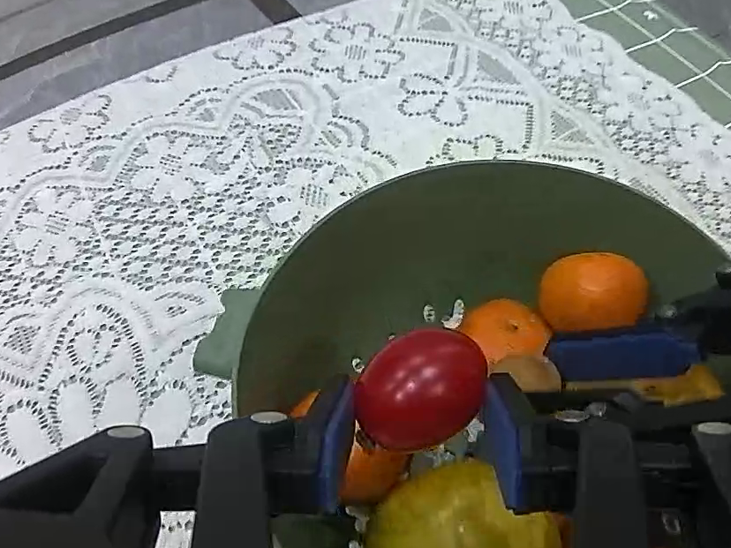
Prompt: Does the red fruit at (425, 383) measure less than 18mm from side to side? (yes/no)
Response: no

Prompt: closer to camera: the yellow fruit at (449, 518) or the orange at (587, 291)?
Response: the yellow fruit

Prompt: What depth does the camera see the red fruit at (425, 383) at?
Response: 14.6cm

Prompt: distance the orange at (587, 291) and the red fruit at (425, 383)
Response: 12.3cm

